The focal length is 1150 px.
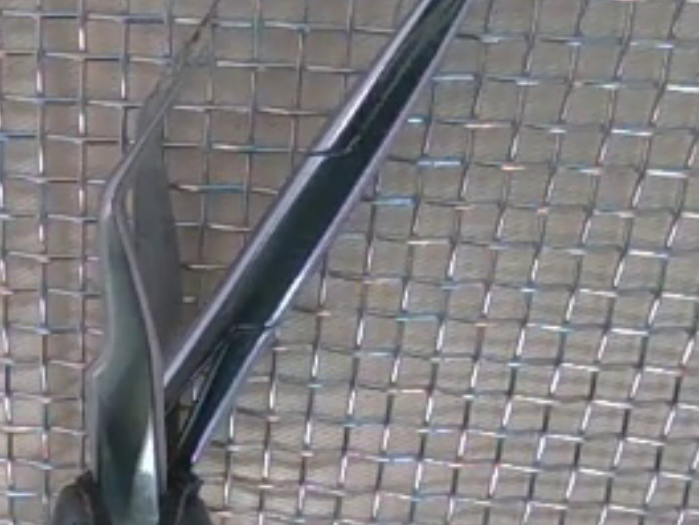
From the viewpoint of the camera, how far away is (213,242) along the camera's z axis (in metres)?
0.144

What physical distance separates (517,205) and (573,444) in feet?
0.115

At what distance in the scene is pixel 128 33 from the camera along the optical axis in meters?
0.134

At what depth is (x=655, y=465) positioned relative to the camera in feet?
0.525

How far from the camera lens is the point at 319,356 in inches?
5.96

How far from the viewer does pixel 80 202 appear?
14.2cm

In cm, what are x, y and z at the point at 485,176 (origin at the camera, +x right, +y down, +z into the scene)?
(1.6, -1.0, 14.4)

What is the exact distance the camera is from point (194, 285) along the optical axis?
14.3cm

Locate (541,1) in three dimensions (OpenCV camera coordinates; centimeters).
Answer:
(2.0, -2.9, 13.6)

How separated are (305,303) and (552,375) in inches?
1.32

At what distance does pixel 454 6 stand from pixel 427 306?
0.037 meters

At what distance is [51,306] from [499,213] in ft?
0.189

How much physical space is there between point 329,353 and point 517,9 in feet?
0.156

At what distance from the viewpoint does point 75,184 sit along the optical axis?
141mm

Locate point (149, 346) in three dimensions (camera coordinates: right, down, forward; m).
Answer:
(-0.023, 0.010, 0.130)

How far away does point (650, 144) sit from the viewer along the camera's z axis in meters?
0.143

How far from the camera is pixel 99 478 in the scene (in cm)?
13.3
